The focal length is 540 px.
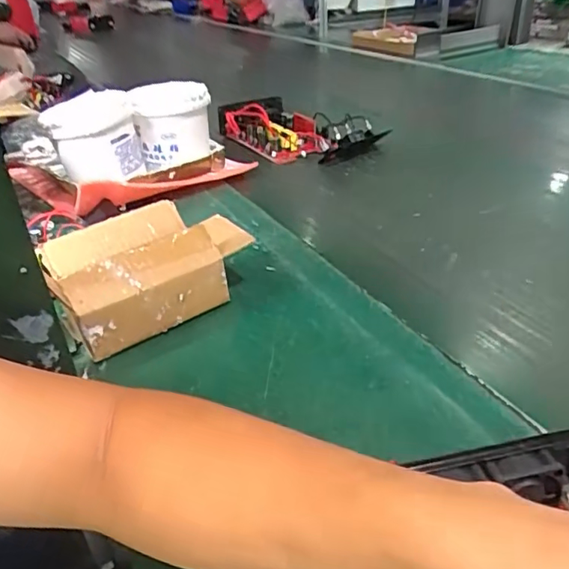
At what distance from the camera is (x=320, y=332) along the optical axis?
51.3 cm

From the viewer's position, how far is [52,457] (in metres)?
0.29

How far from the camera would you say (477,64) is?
1667 mm

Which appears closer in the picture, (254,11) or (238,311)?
(238,311)

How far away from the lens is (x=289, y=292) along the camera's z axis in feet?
1.85

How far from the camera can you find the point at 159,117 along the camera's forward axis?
2.501 feet

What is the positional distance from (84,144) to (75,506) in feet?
1.75

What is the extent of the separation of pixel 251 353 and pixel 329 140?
0.57m

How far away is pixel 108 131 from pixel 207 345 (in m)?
0.37

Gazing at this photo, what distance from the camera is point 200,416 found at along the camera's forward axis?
0.982ft

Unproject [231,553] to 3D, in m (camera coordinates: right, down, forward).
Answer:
(-0.026, 0.130, 0.262)

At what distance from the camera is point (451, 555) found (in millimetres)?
196

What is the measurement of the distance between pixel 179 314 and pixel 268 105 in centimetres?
63.8

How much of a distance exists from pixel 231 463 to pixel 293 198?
2.140ft

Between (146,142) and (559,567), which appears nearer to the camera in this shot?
(559,567)

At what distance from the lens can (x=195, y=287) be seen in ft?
1.69

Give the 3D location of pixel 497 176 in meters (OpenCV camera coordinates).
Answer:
(0.397, -0.202, 1.011)

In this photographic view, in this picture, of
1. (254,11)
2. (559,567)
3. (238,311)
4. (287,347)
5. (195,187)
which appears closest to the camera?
(559,567)

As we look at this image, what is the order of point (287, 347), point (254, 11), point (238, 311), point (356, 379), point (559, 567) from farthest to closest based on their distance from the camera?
point (254, 11) > point (238, 311) > point (287, 347) > point (356, 379) > point (559, 567)

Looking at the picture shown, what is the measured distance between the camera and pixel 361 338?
49.4 centimetres

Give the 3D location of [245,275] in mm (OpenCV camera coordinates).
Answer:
(-43, -10, 599)

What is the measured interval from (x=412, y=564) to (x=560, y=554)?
54 millimetres

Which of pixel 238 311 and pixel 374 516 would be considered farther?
pixel 238 311
